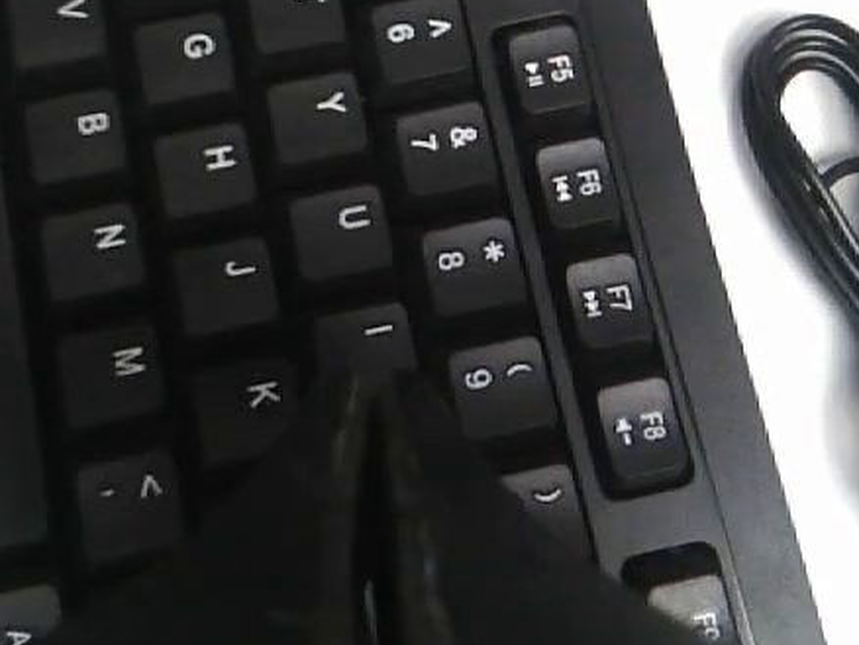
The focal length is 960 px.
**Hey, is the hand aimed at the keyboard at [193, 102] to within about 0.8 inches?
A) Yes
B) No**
B) No

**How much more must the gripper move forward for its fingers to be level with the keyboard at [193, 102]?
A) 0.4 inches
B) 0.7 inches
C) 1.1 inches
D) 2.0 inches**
D) 2.0 inches

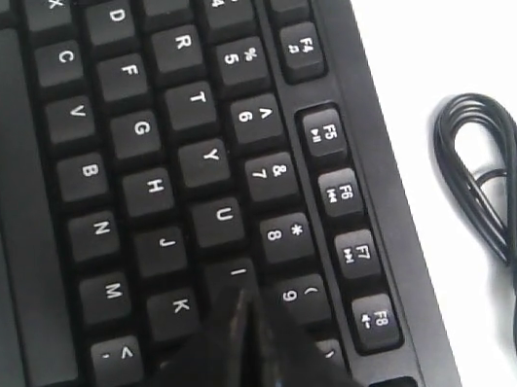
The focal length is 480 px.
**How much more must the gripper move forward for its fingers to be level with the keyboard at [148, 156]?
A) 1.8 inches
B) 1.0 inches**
A) 1.8 inches

